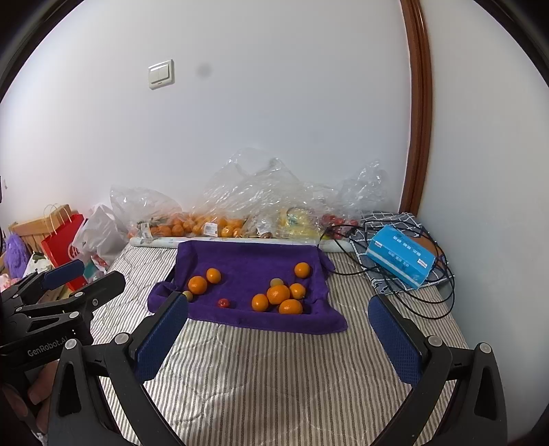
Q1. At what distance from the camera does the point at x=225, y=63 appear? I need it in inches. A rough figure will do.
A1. 17 in

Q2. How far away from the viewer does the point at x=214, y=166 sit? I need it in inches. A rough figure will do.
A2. 24 in

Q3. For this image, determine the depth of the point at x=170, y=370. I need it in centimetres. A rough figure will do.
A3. 27 cm

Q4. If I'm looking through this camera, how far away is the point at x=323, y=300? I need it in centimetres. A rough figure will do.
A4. 37 cm

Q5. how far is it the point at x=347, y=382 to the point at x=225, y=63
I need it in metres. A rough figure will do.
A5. 0.78 m

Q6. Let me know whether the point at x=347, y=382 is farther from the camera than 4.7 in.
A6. Yes

